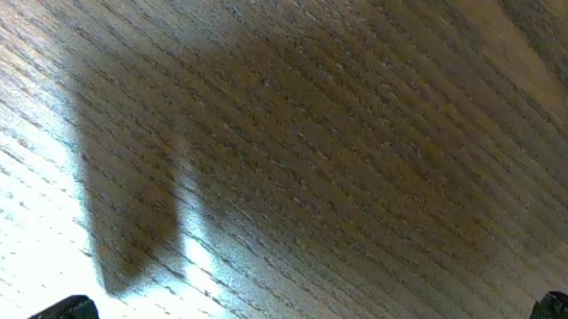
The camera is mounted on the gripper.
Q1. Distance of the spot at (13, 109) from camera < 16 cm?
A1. Yes

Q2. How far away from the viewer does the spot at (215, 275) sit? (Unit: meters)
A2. 0.107 m

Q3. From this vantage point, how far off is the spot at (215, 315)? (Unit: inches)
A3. 4.3 in

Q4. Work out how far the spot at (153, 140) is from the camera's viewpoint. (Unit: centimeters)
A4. 9.7 cm

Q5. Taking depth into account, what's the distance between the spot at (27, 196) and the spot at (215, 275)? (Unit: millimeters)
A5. 43 mm

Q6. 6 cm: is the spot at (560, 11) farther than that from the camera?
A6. Yes

